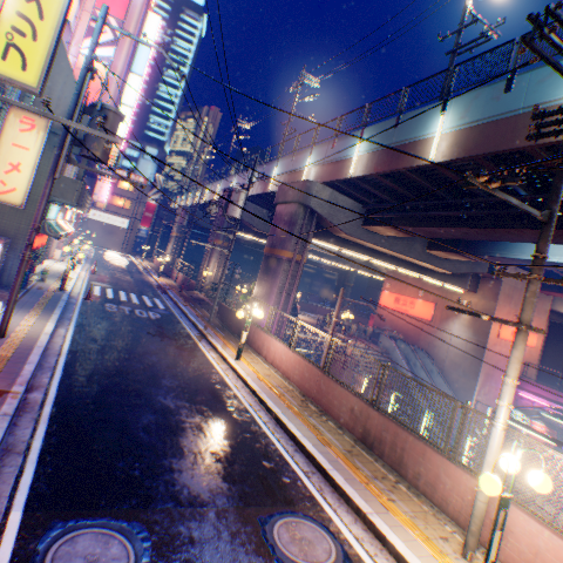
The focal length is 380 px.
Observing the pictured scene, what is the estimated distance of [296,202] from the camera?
21178mm

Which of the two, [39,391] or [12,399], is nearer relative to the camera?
[12,399]

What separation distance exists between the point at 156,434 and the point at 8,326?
5858 millimetres

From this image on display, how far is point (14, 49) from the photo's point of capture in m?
5.93

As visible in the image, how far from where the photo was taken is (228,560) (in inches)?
223

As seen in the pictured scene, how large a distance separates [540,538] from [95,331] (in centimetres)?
1395

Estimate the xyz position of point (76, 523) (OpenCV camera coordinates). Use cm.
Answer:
(-284, 331, 548)

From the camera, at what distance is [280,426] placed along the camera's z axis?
35.1 feet

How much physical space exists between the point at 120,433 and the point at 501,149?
1284 centimetres

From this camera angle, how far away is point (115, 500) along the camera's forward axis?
614 cm

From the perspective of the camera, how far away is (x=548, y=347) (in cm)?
3677

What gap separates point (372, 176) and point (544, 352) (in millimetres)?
30289

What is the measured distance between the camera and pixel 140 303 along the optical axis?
73.7ft

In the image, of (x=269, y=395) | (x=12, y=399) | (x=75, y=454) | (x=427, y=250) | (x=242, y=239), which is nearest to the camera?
(x=75, y=454)

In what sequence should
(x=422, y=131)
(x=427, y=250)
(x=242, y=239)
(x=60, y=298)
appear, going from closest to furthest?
(x=422, y=131)
(x=60, y=298)
(x=427, y=250)
(x=242, y=239)

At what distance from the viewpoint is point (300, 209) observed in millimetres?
21064

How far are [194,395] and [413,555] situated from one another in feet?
21.6

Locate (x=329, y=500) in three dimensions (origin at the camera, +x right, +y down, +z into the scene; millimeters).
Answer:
(936, 4292, 7898)

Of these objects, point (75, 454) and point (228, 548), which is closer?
point (228, 548)

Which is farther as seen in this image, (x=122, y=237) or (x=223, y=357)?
(x=122, y=237)

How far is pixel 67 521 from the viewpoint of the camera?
5469 millimetres

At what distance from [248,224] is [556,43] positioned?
29737 millimetres

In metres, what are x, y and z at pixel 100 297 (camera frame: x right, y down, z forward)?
(-10.06, 0.78, 20.84)
